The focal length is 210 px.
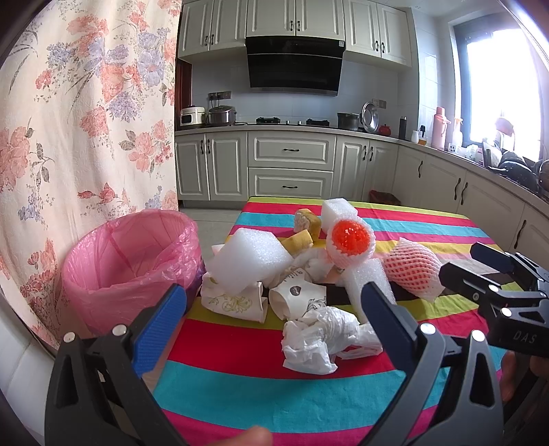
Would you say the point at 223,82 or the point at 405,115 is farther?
the point at 223,82

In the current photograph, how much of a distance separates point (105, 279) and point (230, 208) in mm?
1735

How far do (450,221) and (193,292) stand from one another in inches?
29.36

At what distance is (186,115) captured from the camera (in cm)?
174.1

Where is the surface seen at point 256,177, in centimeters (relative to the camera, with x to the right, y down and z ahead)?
(-14.3, -42.8, 184.6)

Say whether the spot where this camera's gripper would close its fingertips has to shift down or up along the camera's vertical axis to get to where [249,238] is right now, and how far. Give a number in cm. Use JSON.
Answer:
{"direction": "up", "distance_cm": 2.1}

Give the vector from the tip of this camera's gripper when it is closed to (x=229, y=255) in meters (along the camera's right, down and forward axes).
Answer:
(-0.047, -0.003, 0.095)

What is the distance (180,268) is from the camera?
0.235 m

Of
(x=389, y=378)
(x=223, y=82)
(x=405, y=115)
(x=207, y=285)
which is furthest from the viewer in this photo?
(x=223, y=82)

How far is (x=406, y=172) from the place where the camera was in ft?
4.785

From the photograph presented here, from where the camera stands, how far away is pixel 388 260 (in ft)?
0.976

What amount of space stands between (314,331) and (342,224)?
0.488 feet

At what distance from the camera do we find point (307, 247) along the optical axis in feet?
1.094

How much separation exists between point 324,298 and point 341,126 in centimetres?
176.8

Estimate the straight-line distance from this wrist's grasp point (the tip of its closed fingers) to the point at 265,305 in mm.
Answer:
141

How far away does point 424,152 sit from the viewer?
1169 millimetres

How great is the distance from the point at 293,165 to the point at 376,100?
1.303 m

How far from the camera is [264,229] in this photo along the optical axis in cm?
46.3

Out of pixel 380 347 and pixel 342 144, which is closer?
pixel 380 347

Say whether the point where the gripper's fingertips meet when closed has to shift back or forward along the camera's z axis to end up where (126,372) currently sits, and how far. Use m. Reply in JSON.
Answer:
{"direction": "back", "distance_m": 0.089}

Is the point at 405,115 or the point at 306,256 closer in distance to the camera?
the point at 306,256

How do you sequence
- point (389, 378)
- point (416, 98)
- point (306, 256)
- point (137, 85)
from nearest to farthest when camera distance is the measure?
point (389, 378) → point (306, 256) → point (137, 85) → point (416, 98)

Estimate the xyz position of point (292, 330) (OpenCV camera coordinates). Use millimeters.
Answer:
(19, 103, 189)

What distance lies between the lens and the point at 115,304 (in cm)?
17.7

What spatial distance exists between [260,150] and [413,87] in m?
1.682

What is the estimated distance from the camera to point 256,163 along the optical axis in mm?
1785

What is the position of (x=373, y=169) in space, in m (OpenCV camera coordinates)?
(0.897, -0.499, 1.700)
